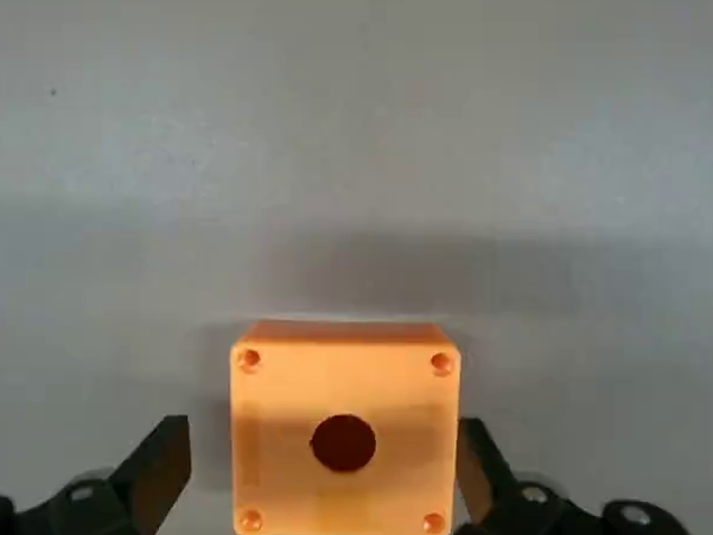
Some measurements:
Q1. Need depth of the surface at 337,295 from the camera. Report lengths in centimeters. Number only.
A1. 18.1

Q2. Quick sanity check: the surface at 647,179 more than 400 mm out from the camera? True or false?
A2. False.

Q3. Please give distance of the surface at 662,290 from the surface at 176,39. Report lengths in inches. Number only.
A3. 8.3

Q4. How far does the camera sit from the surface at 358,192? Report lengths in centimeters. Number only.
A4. 17.7

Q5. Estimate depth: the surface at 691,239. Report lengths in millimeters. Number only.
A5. 183

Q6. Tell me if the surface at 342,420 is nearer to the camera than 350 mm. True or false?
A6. True.

